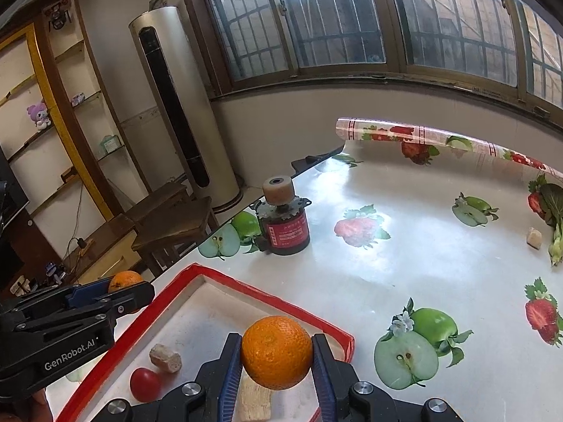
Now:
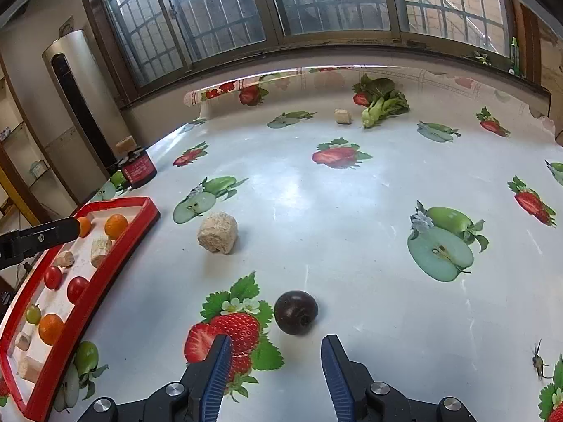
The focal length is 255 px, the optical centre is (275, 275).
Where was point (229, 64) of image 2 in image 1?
[342, 80]
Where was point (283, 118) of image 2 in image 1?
[466, 206]
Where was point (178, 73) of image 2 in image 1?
[281, 76]
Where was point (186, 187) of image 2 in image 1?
[380, 304]
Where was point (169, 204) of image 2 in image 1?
[361, 333]
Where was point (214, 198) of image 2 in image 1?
[435, 355]
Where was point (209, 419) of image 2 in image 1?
on the gripper
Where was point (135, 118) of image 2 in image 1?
[226, 113]
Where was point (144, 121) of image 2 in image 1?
[236, 118]
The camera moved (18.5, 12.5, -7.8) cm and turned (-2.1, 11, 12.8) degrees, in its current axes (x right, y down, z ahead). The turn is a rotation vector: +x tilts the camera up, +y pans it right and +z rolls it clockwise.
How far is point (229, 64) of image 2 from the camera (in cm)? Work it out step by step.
Match in image 1: (342, 80)
Lens distortion: too large to triangulate
Depth ≈ 102.8 cm
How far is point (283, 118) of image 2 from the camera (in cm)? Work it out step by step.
Match in image 1: (466, 206)
Lens distortion: too large to triangulate
Depth ≈ 42.0 cm
